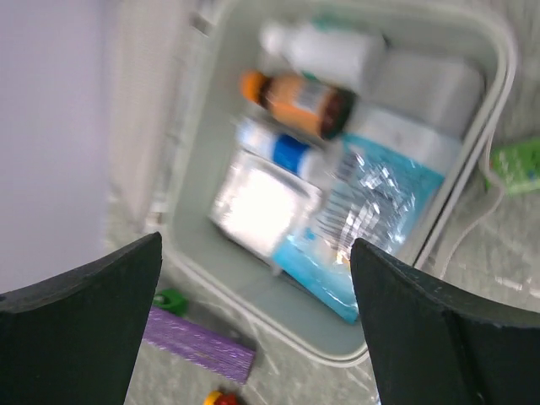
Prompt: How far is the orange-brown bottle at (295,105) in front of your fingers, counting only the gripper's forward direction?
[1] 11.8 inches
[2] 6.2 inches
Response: 2

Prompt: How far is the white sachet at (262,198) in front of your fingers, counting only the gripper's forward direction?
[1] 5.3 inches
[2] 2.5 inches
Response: 1

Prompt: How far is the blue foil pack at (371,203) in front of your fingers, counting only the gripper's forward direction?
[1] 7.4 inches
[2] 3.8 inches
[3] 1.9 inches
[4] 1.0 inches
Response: 2

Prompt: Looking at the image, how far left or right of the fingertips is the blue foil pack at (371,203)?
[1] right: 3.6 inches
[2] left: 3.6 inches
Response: 1

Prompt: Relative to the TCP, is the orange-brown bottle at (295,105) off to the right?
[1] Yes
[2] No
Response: 1

